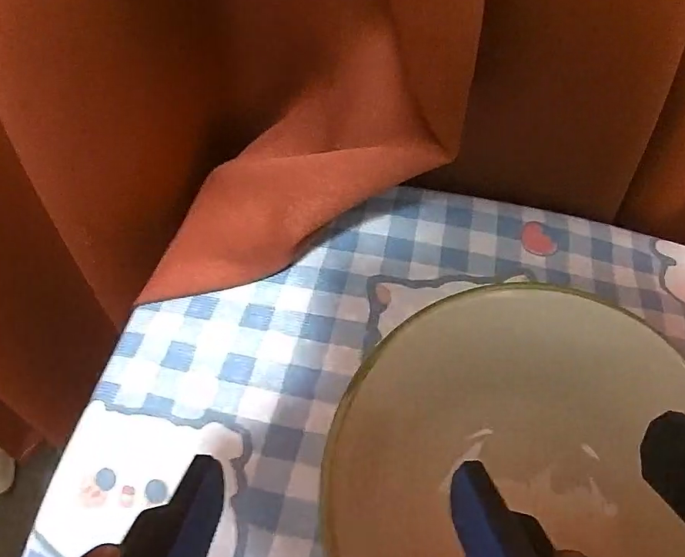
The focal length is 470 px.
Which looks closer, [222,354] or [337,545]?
[337,545]

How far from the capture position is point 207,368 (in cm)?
20.3

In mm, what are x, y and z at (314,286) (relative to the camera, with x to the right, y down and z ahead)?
(-14, 4, 232)

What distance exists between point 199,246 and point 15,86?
5.18 inches

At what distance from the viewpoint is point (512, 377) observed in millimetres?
143

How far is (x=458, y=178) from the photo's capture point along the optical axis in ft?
0.864

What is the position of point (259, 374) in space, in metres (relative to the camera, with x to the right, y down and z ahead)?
(-0.036, 0.041, 0.201)

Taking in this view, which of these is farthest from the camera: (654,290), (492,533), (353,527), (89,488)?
(654,290)

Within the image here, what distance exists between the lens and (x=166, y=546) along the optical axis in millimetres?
73

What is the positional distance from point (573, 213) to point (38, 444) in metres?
0.965

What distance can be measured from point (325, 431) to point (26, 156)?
0.211 meters

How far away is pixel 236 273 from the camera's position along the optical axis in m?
0.227

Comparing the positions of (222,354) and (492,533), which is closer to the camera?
(492,533)

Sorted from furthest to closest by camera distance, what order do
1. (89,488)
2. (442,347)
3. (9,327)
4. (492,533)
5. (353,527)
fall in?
(9,327) > (89,488) > (442,347) > (353,527) > (492,533)

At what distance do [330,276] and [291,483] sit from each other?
0.342 feet

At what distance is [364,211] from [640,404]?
0.583ft

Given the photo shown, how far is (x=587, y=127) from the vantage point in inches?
8.30

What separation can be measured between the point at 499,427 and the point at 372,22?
0.197 metres

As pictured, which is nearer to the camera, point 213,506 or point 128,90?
point 213,506

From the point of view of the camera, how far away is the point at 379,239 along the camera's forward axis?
0.827 feet

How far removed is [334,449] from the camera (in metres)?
0.107

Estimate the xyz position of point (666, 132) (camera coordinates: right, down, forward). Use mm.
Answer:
(173, -85, 204)

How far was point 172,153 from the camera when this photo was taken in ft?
0.889
